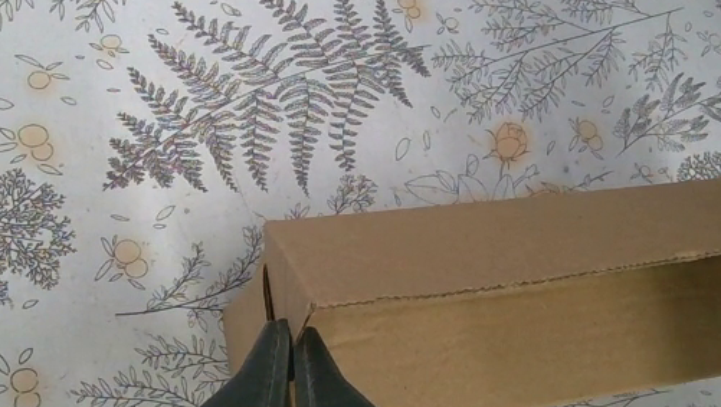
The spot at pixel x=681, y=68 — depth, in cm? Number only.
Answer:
35.2
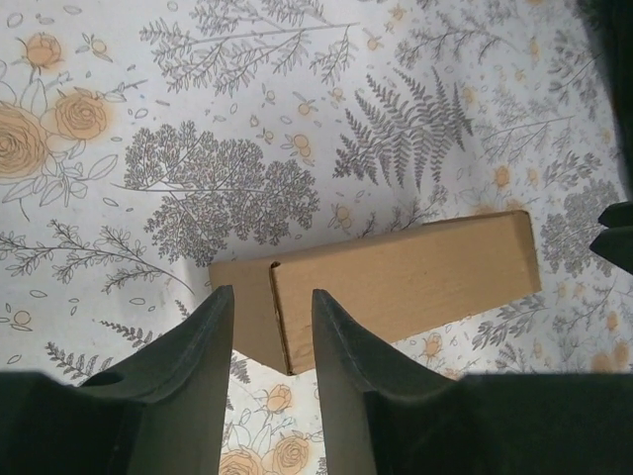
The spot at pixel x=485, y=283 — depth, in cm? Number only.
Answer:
25.2
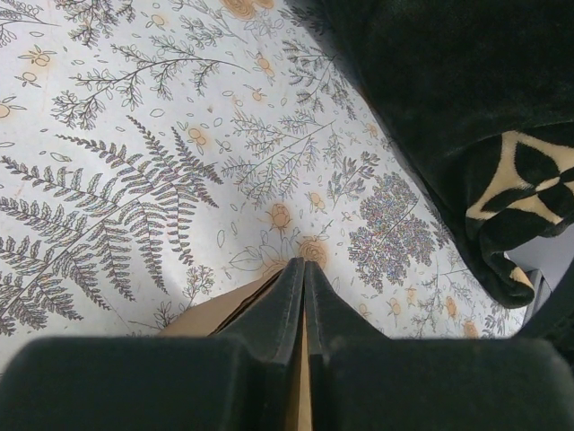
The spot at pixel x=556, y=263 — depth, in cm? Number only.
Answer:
56.5
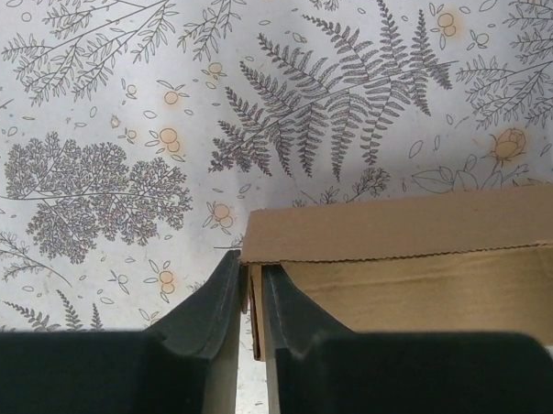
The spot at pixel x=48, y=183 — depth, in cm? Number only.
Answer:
26.2
